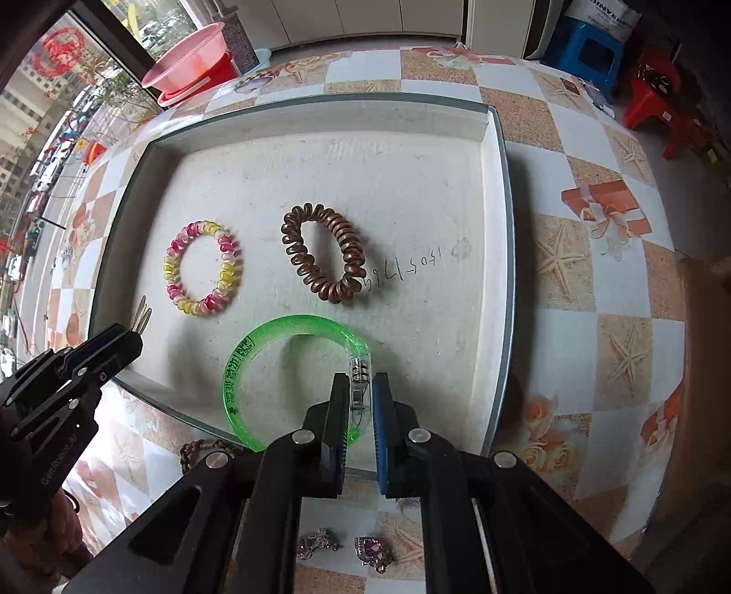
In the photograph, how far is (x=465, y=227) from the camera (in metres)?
0.149

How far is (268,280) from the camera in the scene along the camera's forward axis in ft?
0.531

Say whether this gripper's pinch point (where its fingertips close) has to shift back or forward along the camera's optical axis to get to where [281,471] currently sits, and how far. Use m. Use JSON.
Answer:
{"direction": "back", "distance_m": 0.070}

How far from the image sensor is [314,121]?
16.5 centimetres

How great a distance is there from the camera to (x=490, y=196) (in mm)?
142

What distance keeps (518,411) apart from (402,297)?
0.094 metres

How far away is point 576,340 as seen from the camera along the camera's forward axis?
131 mm

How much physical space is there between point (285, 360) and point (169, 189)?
0.647ft

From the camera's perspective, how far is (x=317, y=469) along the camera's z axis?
0.219 feet

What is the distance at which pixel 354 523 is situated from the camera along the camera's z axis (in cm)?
13.6

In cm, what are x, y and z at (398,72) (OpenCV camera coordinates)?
(3.5, -20.6, 17.4)

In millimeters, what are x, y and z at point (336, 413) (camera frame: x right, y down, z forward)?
(-7, 32, 86)

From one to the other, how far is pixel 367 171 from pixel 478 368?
13.5 cm

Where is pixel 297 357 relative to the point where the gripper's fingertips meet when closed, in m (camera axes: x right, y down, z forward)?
(-0.035, -0.012, 0.023)

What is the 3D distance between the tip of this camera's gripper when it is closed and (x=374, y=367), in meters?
0.019

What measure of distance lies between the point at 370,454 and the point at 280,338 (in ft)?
0.256

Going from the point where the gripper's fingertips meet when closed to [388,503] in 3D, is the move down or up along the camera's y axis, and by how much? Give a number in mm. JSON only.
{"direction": "down", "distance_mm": 75}

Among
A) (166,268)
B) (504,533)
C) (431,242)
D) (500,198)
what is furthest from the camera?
(166,268)

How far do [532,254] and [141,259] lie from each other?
0.300m

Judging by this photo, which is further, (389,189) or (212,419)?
(389,189)

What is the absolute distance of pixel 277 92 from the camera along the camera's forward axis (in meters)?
0.190

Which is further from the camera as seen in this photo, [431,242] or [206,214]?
[206,214]

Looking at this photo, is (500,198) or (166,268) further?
(166,268)

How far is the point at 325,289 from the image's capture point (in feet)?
0.478

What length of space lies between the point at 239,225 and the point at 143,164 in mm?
142

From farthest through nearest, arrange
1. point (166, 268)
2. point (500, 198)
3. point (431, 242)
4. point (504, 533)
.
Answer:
1. point (166, 268)
2. point (431, 242)
3. point (500, 198)
4. point (504, 533)

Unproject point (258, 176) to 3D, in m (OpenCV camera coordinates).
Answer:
(-0.072, -0.098, 0.177)
